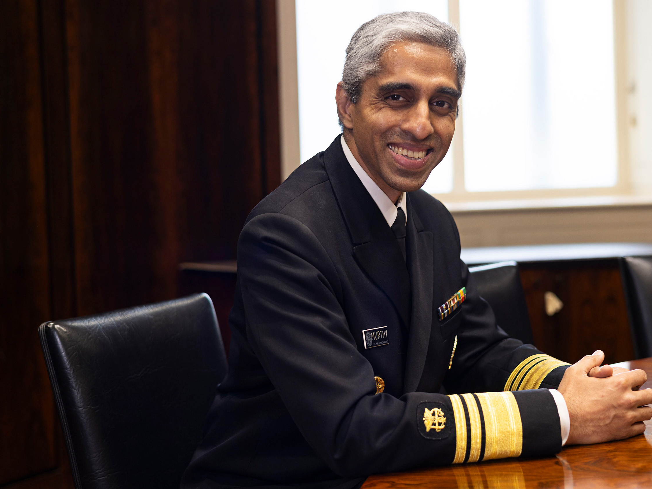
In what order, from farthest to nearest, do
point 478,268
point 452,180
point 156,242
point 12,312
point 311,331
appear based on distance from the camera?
point 452,180 > point 156,242 > point 12,312 > point 478,268 > point 311,331

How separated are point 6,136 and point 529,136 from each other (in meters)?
2.74

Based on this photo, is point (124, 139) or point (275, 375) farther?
point (124, 139)

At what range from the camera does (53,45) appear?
287cm

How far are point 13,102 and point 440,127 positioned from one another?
2.03 metres

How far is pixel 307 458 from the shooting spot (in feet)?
3.90

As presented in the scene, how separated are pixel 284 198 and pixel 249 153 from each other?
2337 mm

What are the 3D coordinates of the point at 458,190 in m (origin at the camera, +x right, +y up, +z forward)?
(0.75, 0.30, 4.06)

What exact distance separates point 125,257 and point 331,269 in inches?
84.3

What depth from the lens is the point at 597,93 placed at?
408 centimetres

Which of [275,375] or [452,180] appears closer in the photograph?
[275,375]

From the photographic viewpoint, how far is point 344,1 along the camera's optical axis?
397 cm

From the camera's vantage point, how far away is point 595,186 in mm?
4132

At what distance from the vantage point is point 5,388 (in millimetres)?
2723

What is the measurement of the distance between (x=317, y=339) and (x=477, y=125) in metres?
3.24

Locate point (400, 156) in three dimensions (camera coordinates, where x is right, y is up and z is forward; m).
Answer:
(0.13, 0.16, 1.27)

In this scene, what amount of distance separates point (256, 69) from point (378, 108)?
7.79ft

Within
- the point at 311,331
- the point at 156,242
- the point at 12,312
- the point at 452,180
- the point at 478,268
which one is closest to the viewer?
the point at 311,331

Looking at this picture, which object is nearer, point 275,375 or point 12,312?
point 275,375

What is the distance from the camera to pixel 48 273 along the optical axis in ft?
9.42

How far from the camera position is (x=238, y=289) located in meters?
1.26

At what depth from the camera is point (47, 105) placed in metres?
2.87

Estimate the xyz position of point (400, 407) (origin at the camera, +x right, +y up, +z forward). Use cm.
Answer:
(11, -23, 103)
